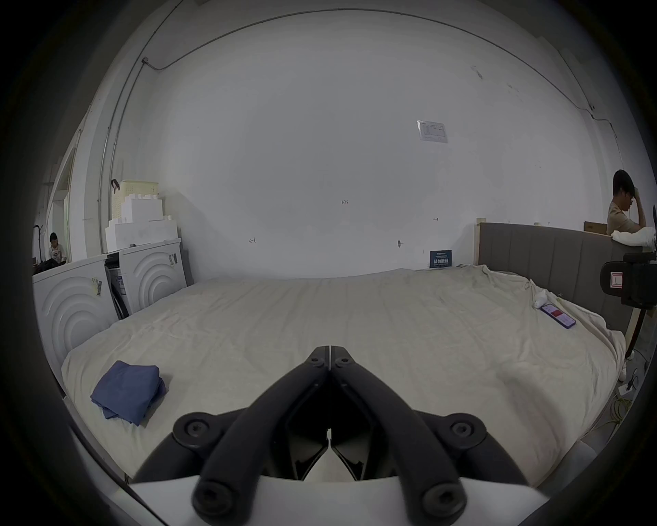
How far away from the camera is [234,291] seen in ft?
3.222

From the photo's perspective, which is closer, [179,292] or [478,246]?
[179,292]

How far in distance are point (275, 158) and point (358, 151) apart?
548mm

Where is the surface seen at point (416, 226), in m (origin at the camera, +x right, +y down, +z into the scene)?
(0.570, -0.244, 1.169)

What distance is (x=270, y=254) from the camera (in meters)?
1.273

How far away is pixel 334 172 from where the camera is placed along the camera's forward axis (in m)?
1.141

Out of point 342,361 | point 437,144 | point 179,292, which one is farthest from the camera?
point 437,144

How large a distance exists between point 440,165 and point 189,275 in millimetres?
2082

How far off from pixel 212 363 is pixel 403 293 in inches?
29.61

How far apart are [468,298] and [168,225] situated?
186.4 centimetres

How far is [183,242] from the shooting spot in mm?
1306

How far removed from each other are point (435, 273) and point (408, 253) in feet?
0.786

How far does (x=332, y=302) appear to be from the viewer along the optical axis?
2.566 ft

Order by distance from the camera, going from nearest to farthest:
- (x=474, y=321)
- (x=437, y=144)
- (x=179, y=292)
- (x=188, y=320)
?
1. (x=474, y=321)
2. (x=188, y=320)
3. (x=179, y=292)
4. (x=437, y=144)

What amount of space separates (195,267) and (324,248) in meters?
1.073

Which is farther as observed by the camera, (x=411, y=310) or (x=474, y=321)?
(x=411, y=310)

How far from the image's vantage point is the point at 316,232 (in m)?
1.225

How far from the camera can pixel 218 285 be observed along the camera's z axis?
3.569 ft

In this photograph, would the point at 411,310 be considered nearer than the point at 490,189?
Yes

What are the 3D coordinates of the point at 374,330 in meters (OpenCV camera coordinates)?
(0.136, 0.199, 0.545)

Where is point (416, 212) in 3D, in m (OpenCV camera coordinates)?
(0.568, -0.333, 1.153)

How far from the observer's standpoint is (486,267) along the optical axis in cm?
89.0

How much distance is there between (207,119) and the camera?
1.085 m
